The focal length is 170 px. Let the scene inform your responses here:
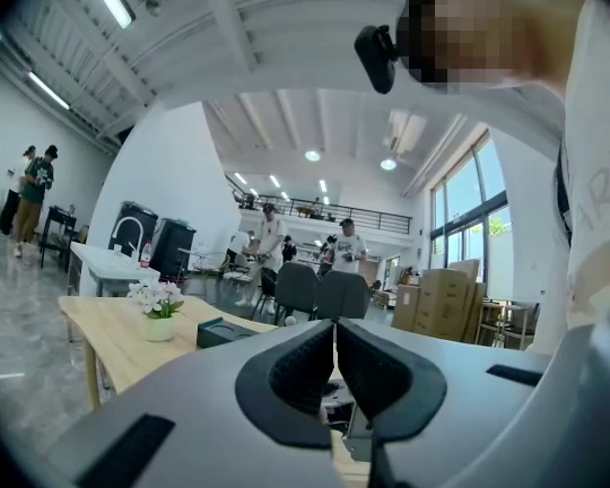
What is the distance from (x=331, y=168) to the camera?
21.576 ft

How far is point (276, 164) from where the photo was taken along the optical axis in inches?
276.35

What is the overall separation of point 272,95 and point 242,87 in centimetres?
469.8

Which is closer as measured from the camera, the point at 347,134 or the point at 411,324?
the point at 411,324

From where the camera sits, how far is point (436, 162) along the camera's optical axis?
417.5 centimetres

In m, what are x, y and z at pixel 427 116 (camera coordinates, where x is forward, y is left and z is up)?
(3.224, -3.267, 3.511)

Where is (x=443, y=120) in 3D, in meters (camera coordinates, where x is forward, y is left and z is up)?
(3.063, -3.698, 3.413)

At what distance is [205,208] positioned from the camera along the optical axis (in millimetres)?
3619

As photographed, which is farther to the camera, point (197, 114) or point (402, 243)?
point (402, 243)

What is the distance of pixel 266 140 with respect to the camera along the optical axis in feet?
21.764

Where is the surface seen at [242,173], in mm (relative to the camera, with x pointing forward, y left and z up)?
(7357, 2939, 3197)

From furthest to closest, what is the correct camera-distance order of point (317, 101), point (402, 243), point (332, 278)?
point (402, 243) → point (317, 101) → point (332, 278)

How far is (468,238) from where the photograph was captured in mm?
3241

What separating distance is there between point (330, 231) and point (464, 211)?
14.652 feet

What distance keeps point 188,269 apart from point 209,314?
8.626 ft

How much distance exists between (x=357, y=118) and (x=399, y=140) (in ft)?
5.068

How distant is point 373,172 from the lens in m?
6.323

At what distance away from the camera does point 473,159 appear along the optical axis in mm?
2930

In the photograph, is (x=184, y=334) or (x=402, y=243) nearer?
(x=184, y=334)

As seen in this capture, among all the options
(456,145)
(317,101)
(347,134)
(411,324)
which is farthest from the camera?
(347,134)

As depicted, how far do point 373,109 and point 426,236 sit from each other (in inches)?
182.81

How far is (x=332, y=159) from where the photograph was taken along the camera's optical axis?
21.593 ft

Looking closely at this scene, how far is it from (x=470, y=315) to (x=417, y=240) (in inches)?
183.33
